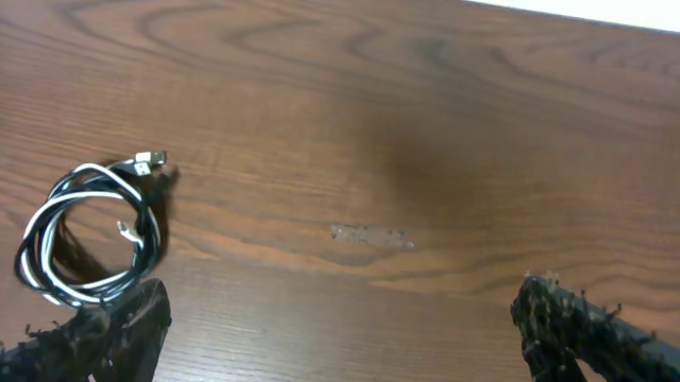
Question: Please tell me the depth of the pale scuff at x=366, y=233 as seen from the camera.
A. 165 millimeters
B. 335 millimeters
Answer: B

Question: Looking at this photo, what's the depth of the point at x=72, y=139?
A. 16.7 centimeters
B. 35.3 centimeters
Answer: B

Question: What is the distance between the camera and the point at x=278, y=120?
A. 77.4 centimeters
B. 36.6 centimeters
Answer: B

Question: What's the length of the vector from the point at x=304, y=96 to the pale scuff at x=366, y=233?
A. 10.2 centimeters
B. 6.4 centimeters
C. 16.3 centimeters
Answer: C

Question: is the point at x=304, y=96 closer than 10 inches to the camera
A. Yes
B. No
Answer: B

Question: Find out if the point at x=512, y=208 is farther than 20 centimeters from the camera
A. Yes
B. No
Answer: A

